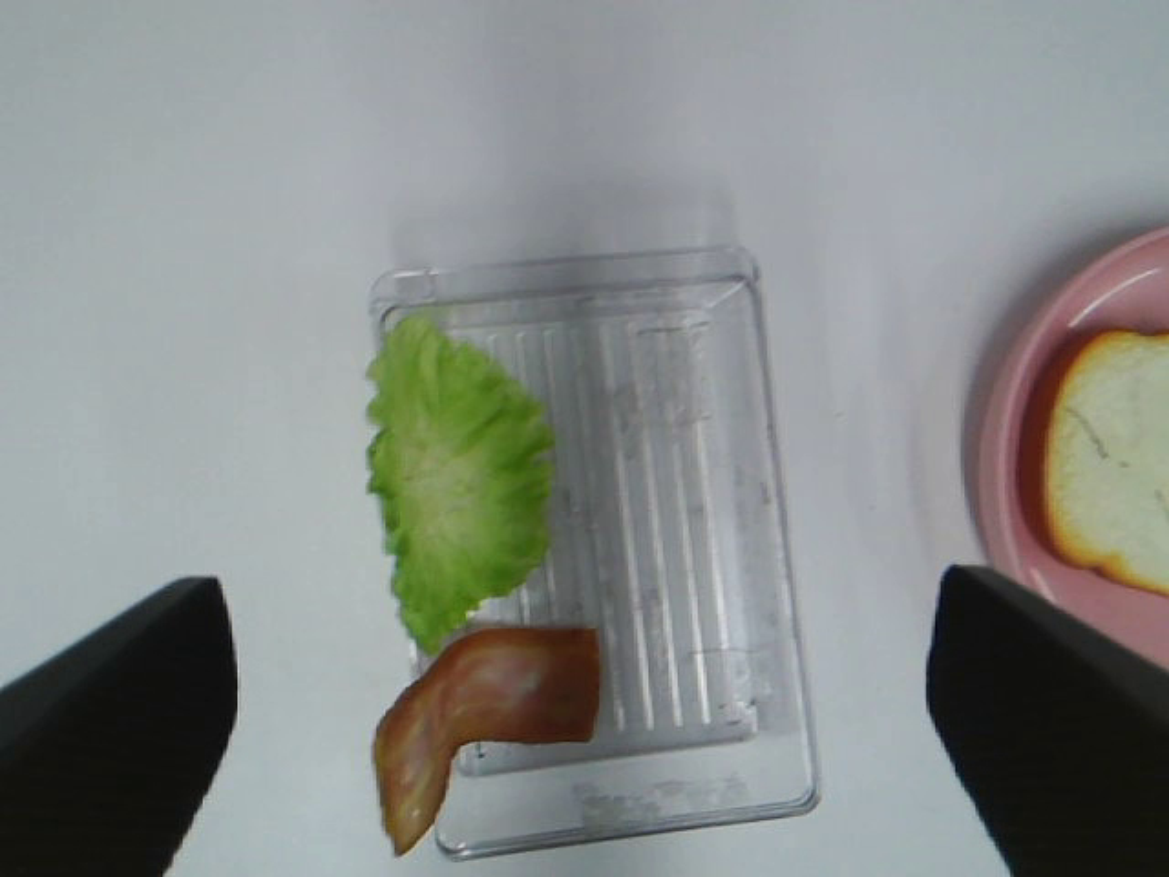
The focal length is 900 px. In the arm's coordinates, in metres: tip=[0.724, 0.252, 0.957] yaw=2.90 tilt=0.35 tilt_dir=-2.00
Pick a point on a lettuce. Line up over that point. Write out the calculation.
Lettuce: at (461, 470)
Spot straight below the gripper: (527, 469)
Offset right in the picture: about -0.026 m
Offset up in the picture: about 0.000 m
Picture right, in the arm's axes = (cos(yaw), sin(yaw)) = (cos(2.90), sin(2.90)) = (-0.971, 0.239)
Picture up, in the arm's axes = (-sin(yaw), cos(yaw)) = (-0.239, -0.971)
Move = offset right * picture right + offset up * picture up = -0.026 * (-0.971, 0.239) + 0.000 * (-0.239, -0.971) = (0.025, -0.006) m
Target = tip + move = (0.724, 0.252) + (0.025, -0.006) = (0.749, 0.246) m
Length of the move = sqrt(0.025^2 + (-0.006)^2) = 0.026 m
Lined up before the move (within 0.02 m)? 0.026 >= 0.02, so no
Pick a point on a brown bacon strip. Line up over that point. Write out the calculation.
Brown bacon strip: at (508, 684)
Spot straight below the gripper: (527, 469)
Offset right in the picture: about -0.006 m
Offset up in the picture: about -0.081 m
Picture right, in the arm's axes = (cos(yaw), sin(yaw)) = (cos(2.90), sin(2.90)) = (-0.971, 0.239)
Picture up, in the arm's axes = (-sin(yaw), cos(yaw)) = (-0.239, -0.971)
Move = offset right * picture right + offset up * picture up = -0.006 * (-0.971, 0.239) + (-0.081) * (-0.239, -0.971) = (0.025, 0.077) m
Target = tip + move = (0.724, 0.252) + (0.025, 0.077) = (0.749, 0.329) m
Length of the move = sqrt(0.025^2 + 0.077^2) = 0.081 m
Lined up before the move (within 0.02 m)? 0.081 >= 0.02, so no
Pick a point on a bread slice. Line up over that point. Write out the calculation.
Bread slice: at (1105, 446)
Spot straight below the gripper: (527, 469)
Offset right in the picture: about 0.219 m
Offset up in the picture: about 0.014 m
Picture right, in the arm's axes = (cos(yaw), sin(yaw)) = (cos(2.90), sin(2.90)) = (-0.971, 0.239)
Picture up, in the arm's axes = (-sin(yaw), cos(yaw)) = (-0.239, -0.971)
Move = offset right * picture right + offset up * picture up = 0.219 * (-0.971, 0.239) + 0.014 * (-0.239, -0.971) = (-0.216, 0.039) m
Target = tip + move = (0.724, 0.252) + (-0.216, 0.039) = (0.508, 0.291) m
Length of the move = sqrt((-0.216)^2 + 0.039^2) = 0.219 m
Lined up before the move (within 0.02 m)? 0.219 >= 0.02, so no
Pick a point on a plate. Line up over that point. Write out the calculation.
Plate: at (1122, 291)
Spot straight below the gripper: (527, 469)
Offset right in the picture: about 0.235 m
Offset up in the picture: about 0.075 m
Picture right, in the arm's axes = (cos(yaw), sin(yaw)) = (cos(2.90), sin(2.90)) = (-0.971, 0.239)
Picture up, in the arm's axes = (-sin(yaw), cos(yaw)) = (-0.239, -0.971)
Move = offset right * picture right + offset up * picture up = 0.235 * (-0.971, 0.239) + 0.075 * (-0.239, -0.971) = (-0.246, -0.017) m
Target = tip + move = (0.724, 0.252) + (-0.246, -0.017) = (0.478, 0.235) m
Length of the move = sqrt((-0.246)^2 + (-0.017)^2) = 0.247 m
Lined up before the move (within 0.02 m)? 0.247 >= 0.02, so no
